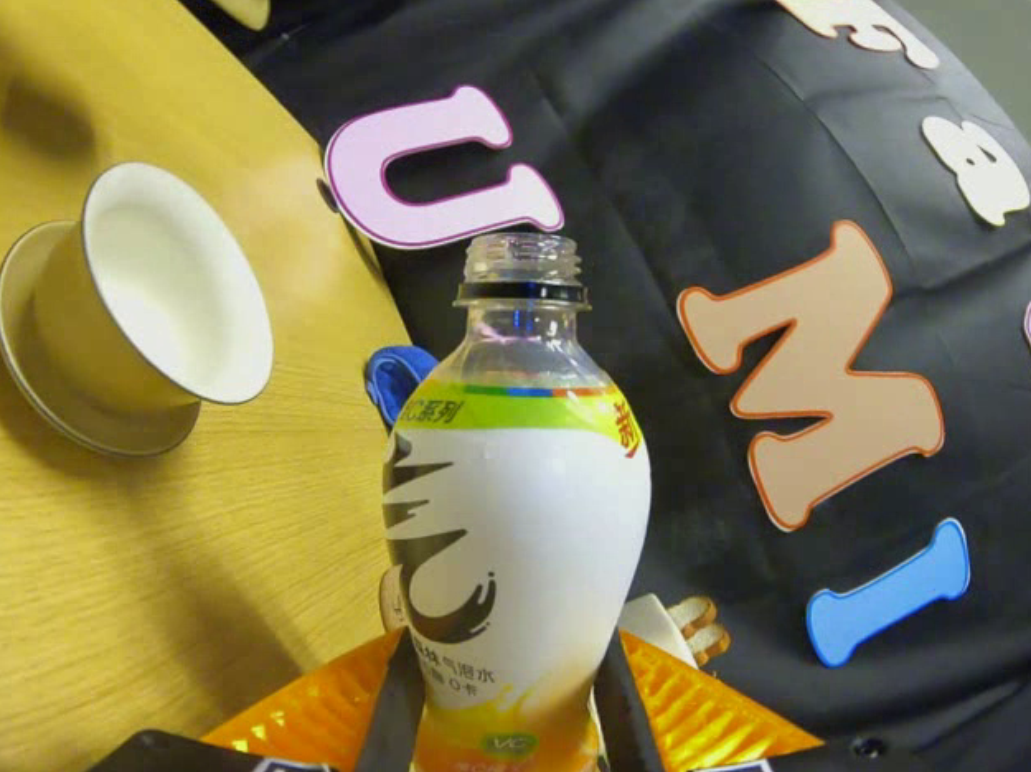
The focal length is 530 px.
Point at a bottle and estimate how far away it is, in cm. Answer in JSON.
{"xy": [517, 472], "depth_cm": 9.7}
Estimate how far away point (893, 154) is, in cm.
61.0
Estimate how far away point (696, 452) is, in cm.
64.7
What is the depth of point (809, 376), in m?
0.621
